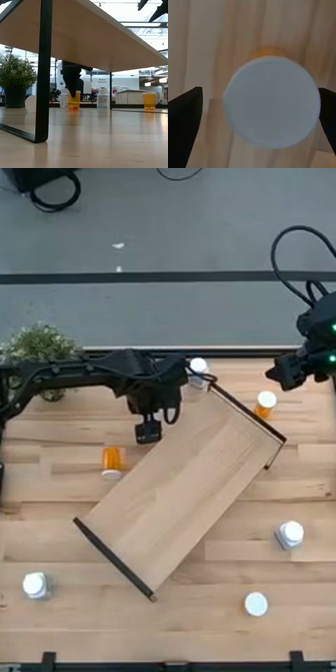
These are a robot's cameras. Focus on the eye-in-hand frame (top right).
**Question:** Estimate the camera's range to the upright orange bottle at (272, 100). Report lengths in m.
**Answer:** Looking through the camera, the upright orange bottle at (272, 100) is about 0.088 metres away.

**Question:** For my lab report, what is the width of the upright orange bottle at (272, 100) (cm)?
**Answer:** A gripper closing on the upright orange bottle at (272, 100) needs an opening of about 4.4 centimetres.

